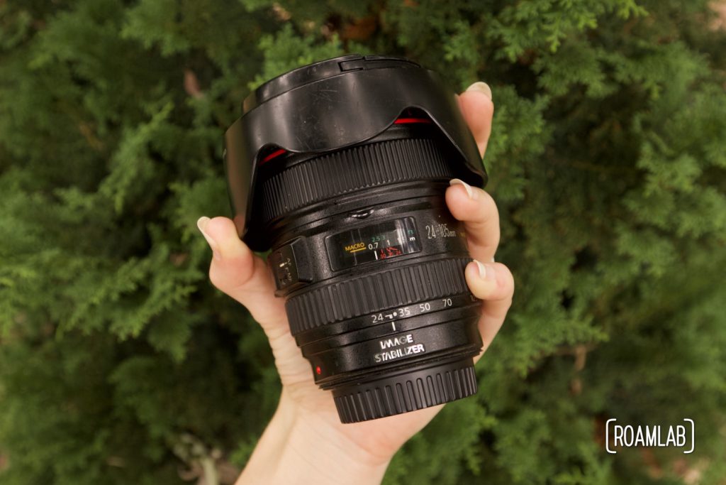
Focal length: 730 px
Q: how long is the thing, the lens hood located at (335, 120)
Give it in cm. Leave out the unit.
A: 9.9
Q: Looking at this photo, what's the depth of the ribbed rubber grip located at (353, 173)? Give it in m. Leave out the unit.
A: 0.315
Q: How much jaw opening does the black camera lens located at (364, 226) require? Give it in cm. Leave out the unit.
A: 10.5
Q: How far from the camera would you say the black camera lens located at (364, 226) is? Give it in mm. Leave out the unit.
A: 315
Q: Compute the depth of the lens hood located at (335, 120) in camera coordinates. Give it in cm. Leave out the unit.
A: 30.6
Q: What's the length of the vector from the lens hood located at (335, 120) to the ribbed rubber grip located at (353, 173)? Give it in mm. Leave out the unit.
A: 24
